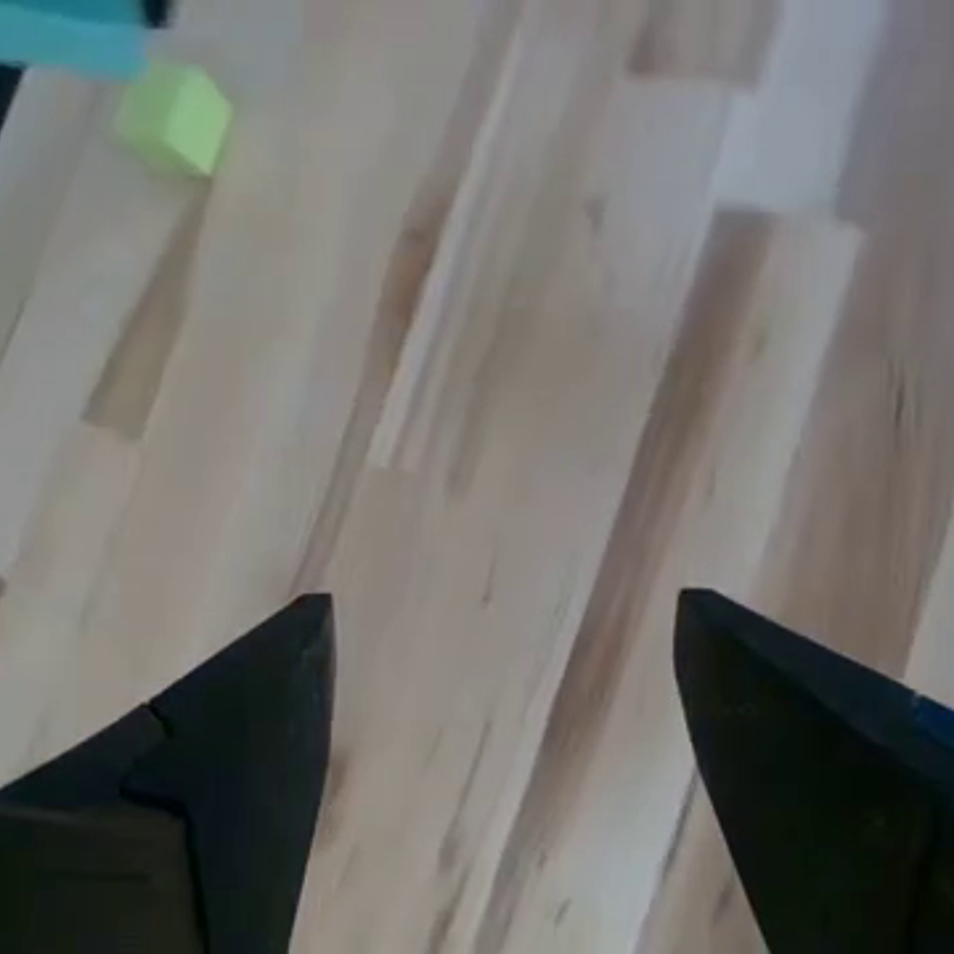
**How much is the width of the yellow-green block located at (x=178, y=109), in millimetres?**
About 39mm

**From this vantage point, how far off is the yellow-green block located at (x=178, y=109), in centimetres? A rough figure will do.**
About 32cm

